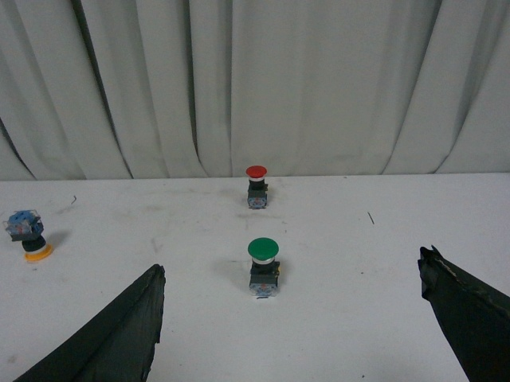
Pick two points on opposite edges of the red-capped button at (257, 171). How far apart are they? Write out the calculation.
Physical span ≈ 3.7 cm
Opposite edges: (245, 171), (266, 171)
Span in the image = 266 − 245 = 21 px
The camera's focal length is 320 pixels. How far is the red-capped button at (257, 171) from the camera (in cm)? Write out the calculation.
Depth = focal length × physical span ÷ span in the image = 320 × 3.7 ÷ 21 = 56.4 cm
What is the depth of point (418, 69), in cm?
56.2
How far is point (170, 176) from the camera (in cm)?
71.1
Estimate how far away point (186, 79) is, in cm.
57.2
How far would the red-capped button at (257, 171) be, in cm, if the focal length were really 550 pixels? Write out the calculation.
Depth = focal length × physical span ÷ span in the image = 550 × 3.7 ÷ 21 = 96.9 cm
